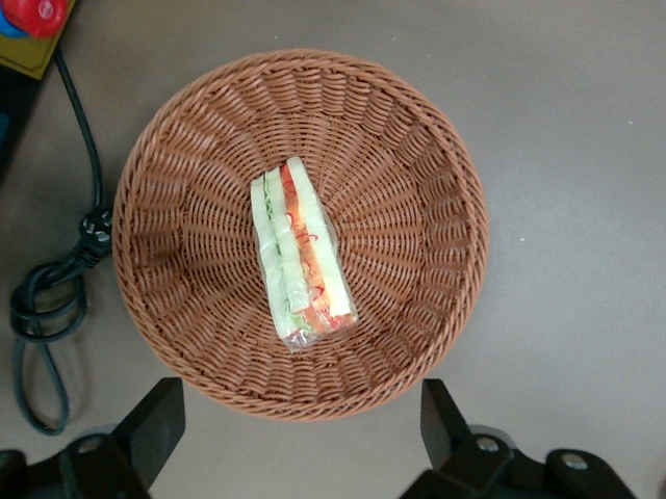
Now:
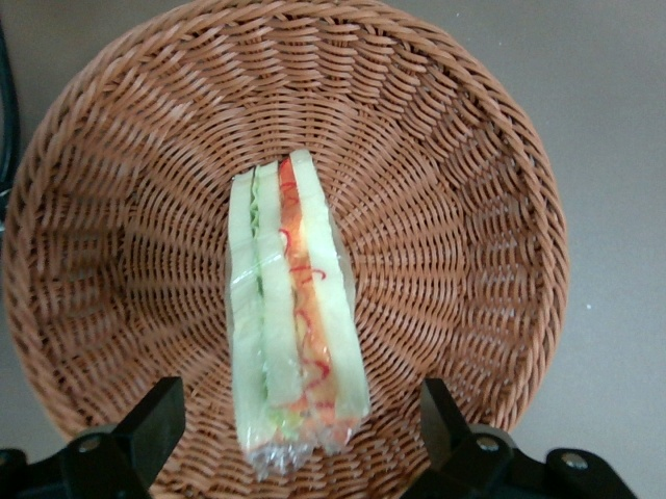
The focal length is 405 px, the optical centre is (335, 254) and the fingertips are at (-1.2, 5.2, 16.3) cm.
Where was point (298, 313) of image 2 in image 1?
[303, 261]
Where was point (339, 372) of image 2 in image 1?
[330, 289]
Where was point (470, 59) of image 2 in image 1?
[397, 80]
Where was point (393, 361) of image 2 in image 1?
[380, 295]
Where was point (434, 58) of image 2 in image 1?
[373, 84]
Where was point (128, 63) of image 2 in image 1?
[174, 119]
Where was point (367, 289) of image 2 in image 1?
[354, 247]
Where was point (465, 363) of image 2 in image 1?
[430, 289]
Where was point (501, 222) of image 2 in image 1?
[439, 187]
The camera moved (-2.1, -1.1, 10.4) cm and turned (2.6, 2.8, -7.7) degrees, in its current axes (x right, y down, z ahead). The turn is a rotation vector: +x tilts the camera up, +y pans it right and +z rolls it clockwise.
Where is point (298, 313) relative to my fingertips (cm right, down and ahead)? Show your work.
Match in image 1: (303, 261)
Lens distortion: small
Without the rotation = (303, 261) rotated by (-2.6, -2.8, 7.7) degrees = (281, 274)
Parallax in y = 274 - 313 = -39 px
Pixels from centre = 274 - 254 = 20 px
Depth = (focal length · move down - pixels from centre · move ahead) / parallax = (405 · (-1.1) - 20 · 10.4) / (-39) = (-445.5 - 208) / (-39) = -653.5 / (-39) = 16.8 cm
Right of the camera = (x - centre x) · depth / focal length = (298 - 335) · 16.8 / 405 = -1.5 cm
Down from the camera = (y - centre y) · depth / focal length = (313 - 254) · 16.8 / 405 = 2.4 cm
Offset = (right, down, depth) - fingertips = (-1.5, 2.4, 16.8) - (-1.2, 5.2, 16.3) = (-0.3, -2.8, 0.5) cm
If I closed now, would that point be between the fingertips? no
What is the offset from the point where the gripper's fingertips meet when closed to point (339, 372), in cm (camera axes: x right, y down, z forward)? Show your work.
Match in image 1: (330, 289)
Lens distortion: small
Without the rotation = (330, 289) rotated by (-2.6, -2.8, 7.7) degrees = (304, 305)
Parallax in y = 305 - 372 = -67 px
Pixels from centre = 305 - 254 = 51 px
Depth = (focal length · move down - pixels from centre · move ahead) / parallax = (405 · (-1.1) - 51 · 10.4) / (-67) = (-445.5 - 530.4) / (-67) = -975.9 / (-67) = 14.6 cm
Right of the camera = (x - centre x) · depth / focal length = (339 - 335) · 14.6 / 405 = 0.1 cm
Down from the camera = (y - centre y) · depth / focal length = (372 - 254) · 14.6 / 405 = 4.3 cm
Offset = (right, down, depth) - fingertips = (0.1, 4.3, 14.6) - (-1.2, 5.2, 16.3) = (1.3, -0.9, -1.7) cm
If I closed now, would that point be between the fingertips? maybe
